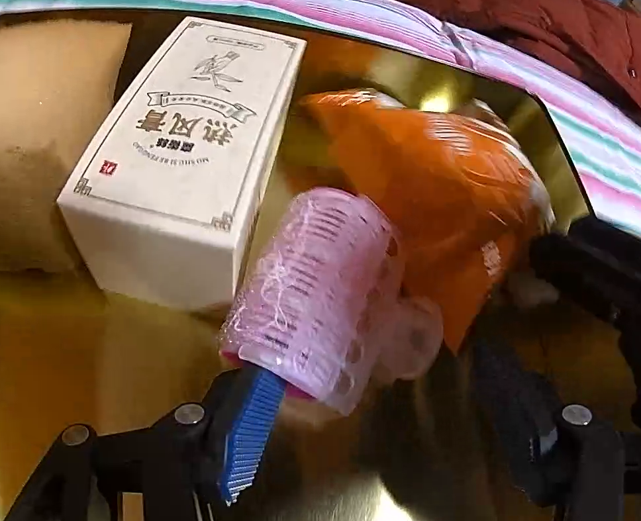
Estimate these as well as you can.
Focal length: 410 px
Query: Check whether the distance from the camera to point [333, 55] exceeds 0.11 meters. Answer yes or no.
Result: Yes
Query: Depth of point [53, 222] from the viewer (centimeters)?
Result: It's roughly 10.1 centimeters from the lens.
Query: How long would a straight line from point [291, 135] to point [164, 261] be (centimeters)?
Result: About 10.0 centimeters.
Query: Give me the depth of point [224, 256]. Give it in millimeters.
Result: About 98 millimeters.
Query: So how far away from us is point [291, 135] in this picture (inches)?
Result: Somewhere near 7.1 inches.
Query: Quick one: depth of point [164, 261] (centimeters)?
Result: The depth is 10.4 centimeters.
